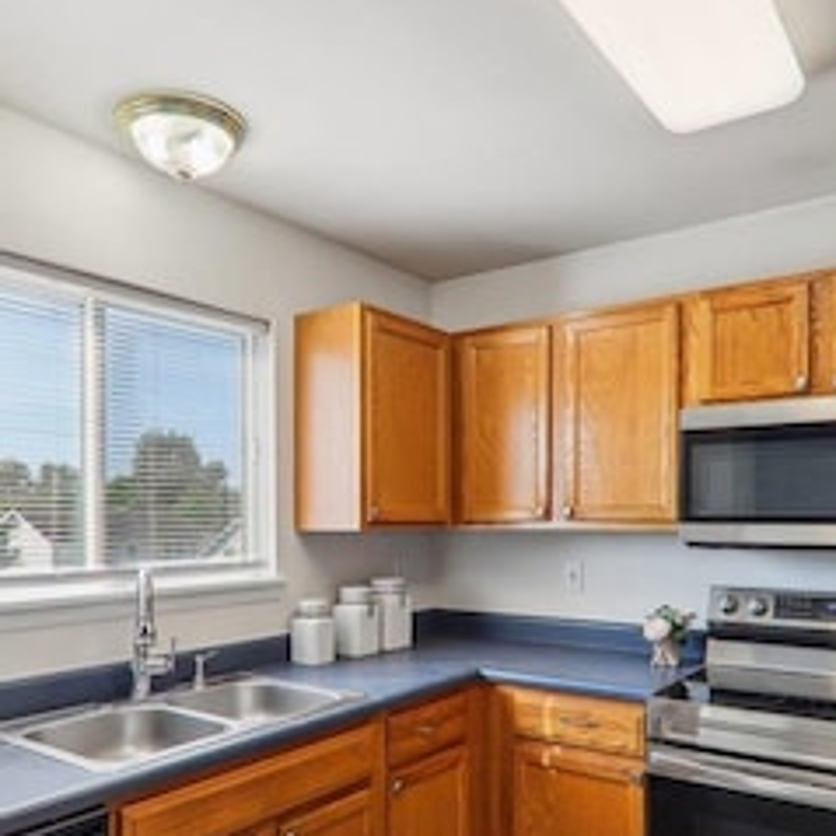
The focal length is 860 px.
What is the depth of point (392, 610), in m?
3.285
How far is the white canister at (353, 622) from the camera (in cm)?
312.2
